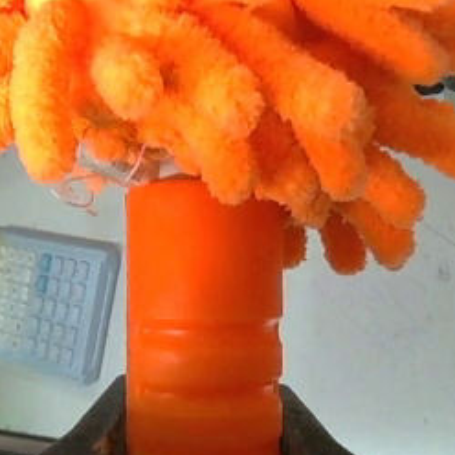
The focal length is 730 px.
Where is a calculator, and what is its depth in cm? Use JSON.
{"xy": [21, 294], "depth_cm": 45.4}
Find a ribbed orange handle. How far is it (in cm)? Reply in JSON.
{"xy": [204, 257], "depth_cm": 10.3}
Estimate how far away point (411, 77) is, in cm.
9.9
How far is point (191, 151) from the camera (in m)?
0.10
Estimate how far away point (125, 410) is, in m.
0.12
